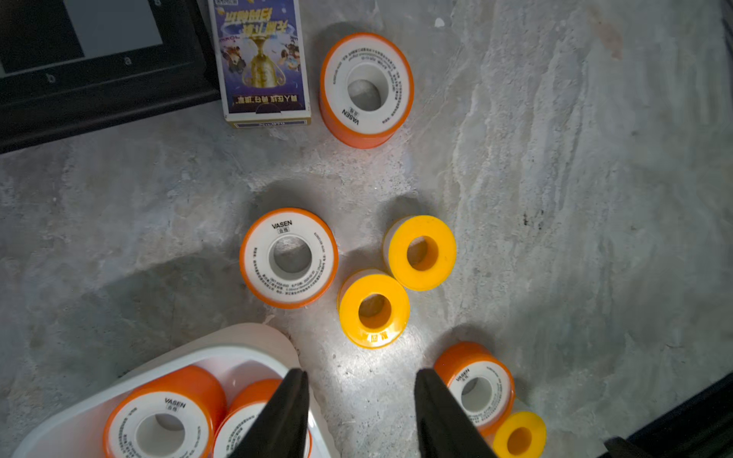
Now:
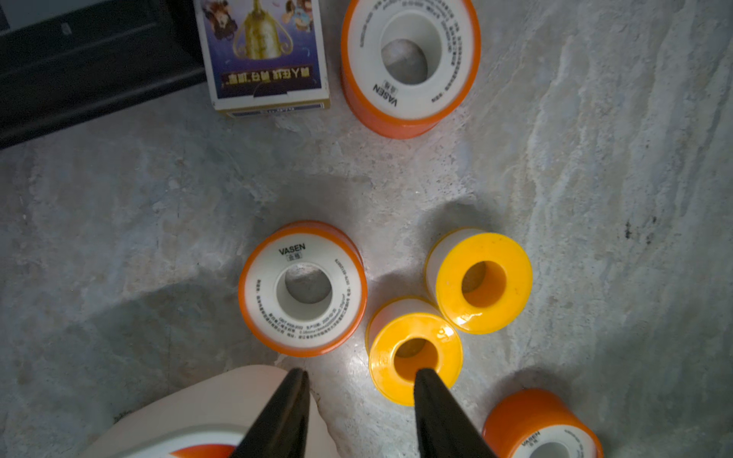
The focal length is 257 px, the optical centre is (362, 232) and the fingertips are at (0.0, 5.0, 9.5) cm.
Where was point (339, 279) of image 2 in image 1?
[317, 248]
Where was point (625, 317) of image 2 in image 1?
[529, 284]
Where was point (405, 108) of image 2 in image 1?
[364, 126]
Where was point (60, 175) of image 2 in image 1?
[90, 166]
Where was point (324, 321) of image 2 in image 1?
[305, 281]
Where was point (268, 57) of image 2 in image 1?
[267, 87]
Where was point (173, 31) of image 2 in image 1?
[204, 67]
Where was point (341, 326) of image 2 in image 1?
[318, 284]
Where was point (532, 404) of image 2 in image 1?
[465, 352]
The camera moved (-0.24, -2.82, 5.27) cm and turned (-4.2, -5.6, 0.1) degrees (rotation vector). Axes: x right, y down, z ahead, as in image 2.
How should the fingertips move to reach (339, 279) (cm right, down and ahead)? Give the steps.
Match in image 1: (317, 248)
Lens distortion: small
Corrected for the turn = (317, 248) rotated by (4.2, 5.6, -0.1) degrees = (343, 229)
Parallax in y = 229 − 279 = -50 px
Pixels from centre = 229 − 232 = -3 px
Depth = (focal length × move down − pixels from centre × move ahead) / parallax = (257 × (-2.82) − (-3) × 5.27) / (-50) = (-724.74 − (-15.81)) / (-50) = -708.93 / (-50) = 14.2 cm
Right of the camera ≈ -1.3 cm
Down from the camera ≈ 2.4 cm
From the fingertips = (right, down, depth) − fingertips = (-1.3, 2.4, 14.2) − (0.0, 5.0, 9.5) = (-1.3, -2.6, 4.7) cm
Between the fingers? no
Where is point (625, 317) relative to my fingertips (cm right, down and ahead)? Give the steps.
Match in image 1: (529, 284)
Lens distortion: small
Corrected for the turn = (529, 284) rotated by (4.2, 5.6, -0.1) degrees = (565, 267)
Parallax in x = 565 − 625 = -60 px
Pixels from centre = 565 − 362 = 203 px
Depth = (focal length × move right − pixels from centre × move ahead) / parallax = (257 × (-0.24) − 203 × 5.27) / (-60) = (-61.68 − 1069.81) / (-60) = -1131.49 / (-60) = 18.9 cm
Right of the camera ≈ 19.5 cm
Down from the camera ≈ 5.9 cm
From the fingertips = (right, down, depth) − fingertips = (19.5, 5.9, 18.9) − (0.0, 5.0, 9.5) = (19.5, 0.9, 9.4) cm
Between the fingers? no
